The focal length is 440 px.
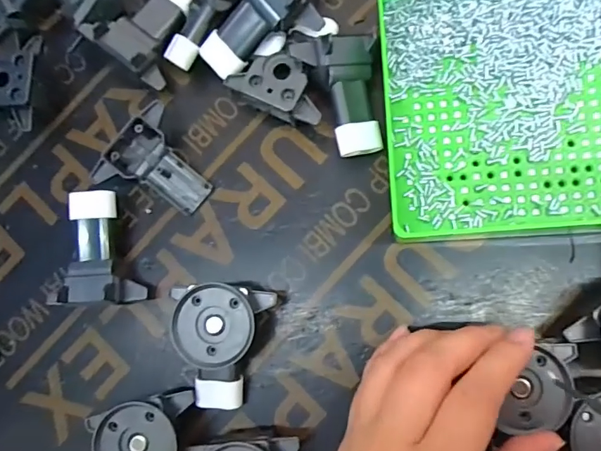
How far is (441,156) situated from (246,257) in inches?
4.81

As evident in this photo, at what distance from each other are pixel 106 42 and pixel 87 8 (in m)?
0.031

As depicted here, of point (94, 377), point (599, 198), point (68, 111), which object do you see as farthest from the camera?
point (68, 111)

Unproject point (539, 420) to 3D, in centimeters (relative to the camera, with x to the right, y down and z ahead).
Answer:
(10.9, 8.9, 19.6)

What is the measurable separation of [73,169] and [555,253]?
0.286 metres

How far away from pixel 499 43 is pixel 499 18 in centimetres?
1.3

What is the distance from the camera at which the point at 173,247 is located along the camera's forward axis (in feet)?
0.864

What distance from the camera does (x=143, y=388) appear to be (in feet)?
0.819

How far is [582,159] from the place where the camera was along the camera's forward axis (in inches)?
8.97

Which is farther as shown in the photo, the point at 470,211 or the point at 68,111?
the point at 68,111

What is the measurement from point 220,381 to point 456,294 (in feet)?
0.444

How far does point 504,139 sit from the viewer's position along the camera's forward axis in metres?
0.233

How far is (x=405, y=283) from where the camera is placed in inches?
9.50

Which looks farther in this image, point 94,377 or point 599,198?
point 94,377

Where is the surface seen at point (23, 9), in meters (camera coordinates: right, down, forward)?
(-0.175, -0.137, 0.293)

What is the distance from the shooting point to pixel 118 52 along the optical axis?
0.262 m

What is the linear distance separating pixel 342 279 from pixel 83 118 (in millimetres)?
192

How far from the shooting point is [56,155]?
28.7 centimetres

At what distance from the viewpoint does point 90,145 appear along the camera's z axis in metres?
0.283

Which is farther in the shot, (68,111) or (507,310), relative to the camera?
(68,111)

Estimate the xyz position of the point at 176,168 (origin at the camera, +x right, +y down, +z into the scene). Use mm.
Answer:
(-72, -33, 263)

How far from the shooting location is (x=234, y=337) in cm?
22.3

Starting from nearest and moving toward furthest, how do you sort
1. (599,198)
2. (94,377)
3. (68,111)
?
(599,198), (94,377), (68,111)
